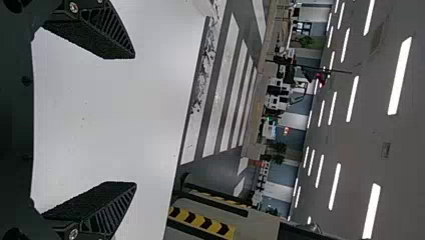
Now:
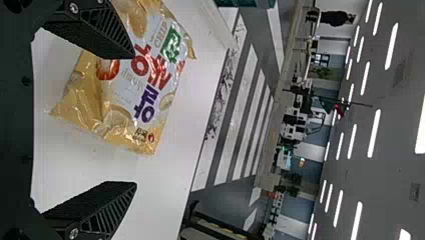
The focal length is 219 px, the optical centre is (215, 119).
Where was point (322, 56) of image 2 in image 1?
[304, 24]
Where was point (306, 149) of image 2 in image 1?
[289, 118]
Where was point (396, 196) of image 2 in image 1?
[370, 155]
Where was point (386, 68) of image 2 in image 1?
[364, 33]
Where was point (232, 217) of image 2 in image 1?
[221, 186]
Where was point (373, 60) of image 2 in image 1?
[353, 26]
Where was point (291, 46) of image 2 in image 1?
[272, 15]
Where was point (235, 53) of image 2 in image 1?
[215, 23]
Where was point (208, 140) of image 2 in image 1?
[194, 114]
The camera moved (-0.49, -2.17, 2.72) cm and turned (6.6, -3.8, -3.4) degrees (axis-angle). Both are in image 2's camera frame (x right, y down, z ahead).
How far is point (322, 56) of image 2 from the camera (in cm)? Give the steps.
Match in image 1: (304, 24)
Lens distortion: small
With the camera's turn undone = (304, 24) rotated by (-6.6, 3.8, 3.4) degrees = (322, 56)
Parallax in x = 322 - 322 = 0 px, too small to triangulate
Depth ≈ 1385.9 cm
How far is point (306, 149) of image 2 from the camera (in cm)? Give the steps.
Match in image 1: (289, 118)
Lens distortion: small
With the camera's turn undone = (289, 118) rotated by (-6.6, 3.8, 3.4) degrees = (305, 149)
Parallax in x = 305 - 306 = -1 px, too small to triangulate
Depth ≈ 1355.5 cm
